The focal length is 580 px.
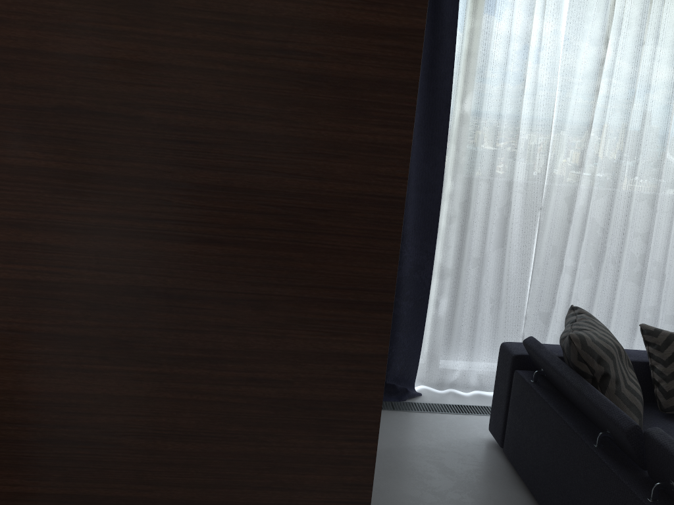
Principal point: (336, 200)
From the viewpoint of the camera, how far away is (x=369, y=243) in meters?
1.49

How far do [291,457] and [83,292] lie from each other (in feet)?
2.26

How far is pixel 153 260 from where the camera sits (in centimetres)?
144

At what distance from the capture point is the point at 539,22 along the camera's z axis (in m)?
3.16

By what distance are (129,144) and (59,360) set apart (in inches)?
22.4

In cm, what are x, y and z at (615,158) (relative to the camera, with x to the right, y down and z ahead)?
(157, -24, 328)

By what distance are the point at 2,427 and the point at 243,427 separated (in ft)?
1.97

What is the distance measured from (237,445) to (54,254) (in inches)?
26.6

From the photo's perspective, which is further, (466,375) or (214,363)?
(466,375)

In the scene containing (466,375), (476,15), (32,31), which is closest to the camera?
(32,31)

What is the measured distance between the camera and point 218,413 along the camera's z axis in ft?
4.94

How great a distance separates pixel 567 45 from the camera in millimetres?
3207

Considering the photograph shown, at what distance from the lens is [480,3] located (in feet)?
10.3

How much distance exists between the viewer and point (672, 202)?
133 inches

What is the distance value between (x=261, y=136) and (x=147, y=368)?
2.15 ft

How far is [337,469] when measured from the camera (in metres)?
1.56

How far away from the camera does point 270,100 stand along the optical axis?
142cm

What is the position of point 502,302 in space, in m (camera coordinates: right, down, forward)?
(0.95, 0.59, 3.34)

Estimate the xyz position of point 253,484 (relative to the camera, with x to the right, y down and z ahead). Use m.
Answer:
(-0.22, 0.75, 1.54)

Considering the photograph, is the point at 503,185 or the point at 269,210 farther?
the point at 503,185

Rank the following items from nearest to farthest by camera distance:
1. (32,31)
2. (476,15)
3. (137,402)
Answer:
(32,31) < (137,402) < (476,15)

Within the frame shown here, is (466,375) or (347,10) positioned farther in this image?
(466,375)

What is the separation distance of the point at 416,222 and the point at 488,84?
2.84 ft
